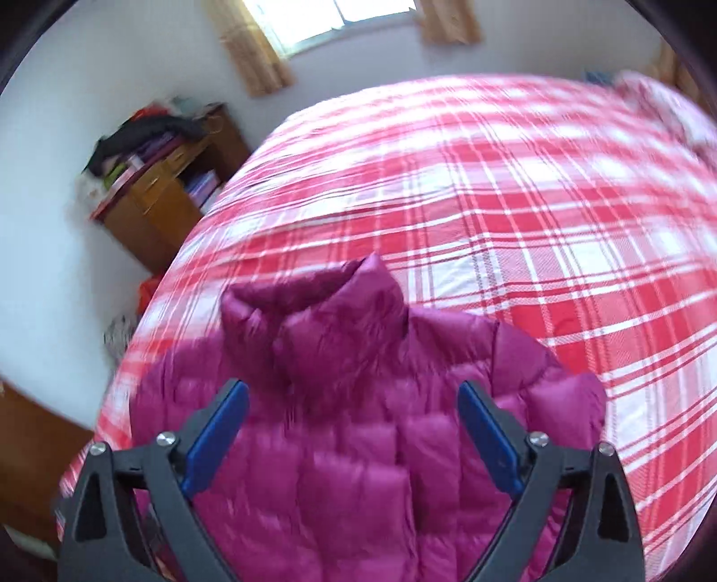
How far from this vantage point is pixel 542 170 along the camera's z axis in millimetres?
323

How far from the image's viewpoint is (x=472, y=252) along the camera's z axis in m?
0.285

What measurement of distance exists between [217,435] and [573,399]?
222mm

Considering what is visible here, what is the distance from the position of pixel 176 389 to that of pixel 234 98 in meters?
2.350

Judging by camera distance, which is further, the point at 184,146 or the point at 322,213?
the point at 184,146

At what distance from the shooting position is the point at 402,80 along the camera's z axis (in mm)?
1437

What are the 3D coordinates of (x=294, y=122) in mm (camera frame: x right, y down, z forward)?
(-222, -733, 903)

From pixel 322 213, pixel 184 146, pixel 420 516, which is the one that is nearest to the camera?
pixel 420 516

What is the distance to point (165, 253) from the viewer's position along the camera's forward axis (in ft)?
4.864

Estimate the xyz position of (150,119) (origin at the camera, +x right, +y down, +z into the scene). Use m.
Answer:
(-1.404, -1.320, 1.199)

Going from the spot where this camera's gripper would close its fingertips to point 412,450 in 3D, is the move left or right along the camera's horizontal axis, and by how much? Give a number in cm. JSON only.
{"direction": "right", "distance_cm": 4.6}

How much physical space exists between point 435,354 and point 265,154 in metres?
0.825

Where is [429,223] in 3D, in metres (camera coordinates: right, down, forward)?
(0.101, -0.107, 0.333)

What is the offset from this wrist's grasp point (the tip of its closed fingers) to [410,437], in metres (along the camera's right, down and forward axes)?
(0.045, 0.065, 0.064)

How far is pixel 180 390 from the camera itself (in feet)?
0.911

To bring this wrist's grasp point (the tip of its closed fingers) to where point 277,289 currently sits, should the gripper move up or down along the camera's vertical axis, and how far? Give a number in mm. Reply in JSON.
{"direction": "up", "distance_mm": 54}

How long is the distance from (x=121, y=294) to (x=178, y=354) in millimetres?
1918

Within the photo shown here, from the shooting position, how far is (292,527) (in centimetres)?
16.9

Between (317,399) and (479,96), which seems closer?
(317,399)

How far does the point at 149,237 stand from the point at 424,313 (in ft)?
5.879

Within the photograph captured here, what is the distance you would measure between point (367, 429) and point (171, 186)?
5.980ft

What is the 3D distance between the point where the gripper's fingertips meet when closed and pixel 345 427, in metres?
0.112

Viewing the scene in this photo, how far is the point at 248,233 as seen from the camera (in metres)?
0.471

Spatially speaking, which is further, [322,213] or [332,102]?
[332,102]

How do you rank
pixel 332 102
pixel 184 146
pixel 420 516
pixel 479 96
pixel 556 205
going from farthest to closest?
1. pixel 184 146
2. pixel 332 102
3. pixel 479 96
4. pixel 556 205
5. pixel 420 516

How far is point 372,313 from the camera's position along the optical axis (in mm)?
251

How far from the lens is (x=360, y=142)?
563 mm
